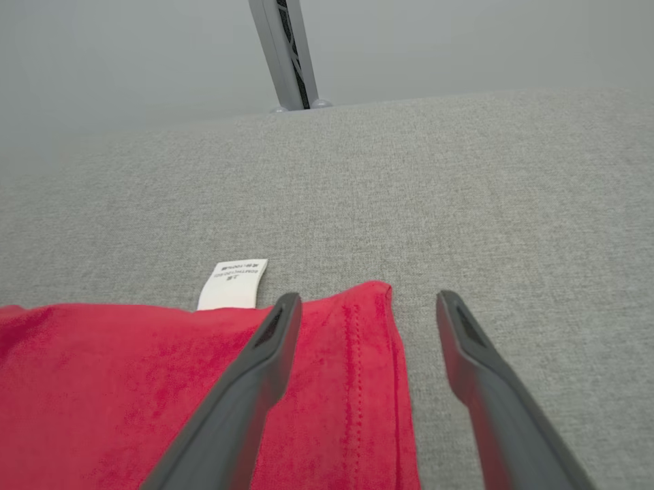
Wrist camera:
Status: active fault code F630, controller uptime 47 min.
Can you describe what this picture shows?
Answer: A piece of red cloth with a white tag lies on a grey surface, with two dark gripper fingers reaching in from the bottom and a metal post standing at the back.
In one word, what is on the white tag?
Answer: Text
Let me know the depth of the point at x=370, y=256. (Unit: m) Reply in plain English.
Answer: Roughly 0.16 m.
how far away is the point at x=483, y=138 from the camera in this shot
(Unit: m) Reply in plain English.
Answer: 0.22 m, roughly.
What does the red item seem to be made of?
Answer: Soft fabric
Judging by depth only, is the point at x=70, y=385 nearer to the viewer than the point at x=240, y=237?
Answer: Yes
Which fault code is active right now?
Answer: The active fault code is F630.
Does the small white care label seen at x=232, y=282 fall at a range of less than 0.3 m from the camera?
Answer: Yes
